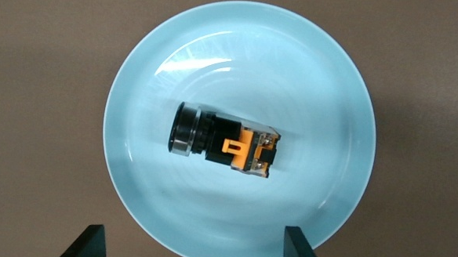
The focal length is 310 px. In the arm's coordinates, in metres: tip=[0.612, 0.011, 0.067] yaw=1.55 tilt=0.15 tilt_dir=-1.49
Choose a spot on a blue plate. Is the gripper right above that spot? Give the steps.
Blue plate: at (253, 61)
Where the gripper would land: (213, 200)
Error right in the picture ≈ 0.031 m
Error up in the picture ≈ 0.103 m
Picture right, in the arm's axes = (cos(yaw), sin(yaw)) = (cos(1.55), sin(1.55)) = (0.021, 1.000)
Picture up, in the arm's axes = (-sin(yaw), cos(yaw)) = (-1.000, 0.021)
Move = error right * picture right + error up * picture up = 0.031 * (0.021, 1.000) + 0.103 * (-1.000, 0.021) = (-0.102, 0.033) m
Goal = tip + move = (0.612, 0.011) + (-0.102, 0.033) = (0.510, 0.044) m
Length of the move = sqrt((-0.102)^2 + 0.033^2) = 0.107 m
Lined up (within 0.02 m)? 0.107 >= 0.02, so no
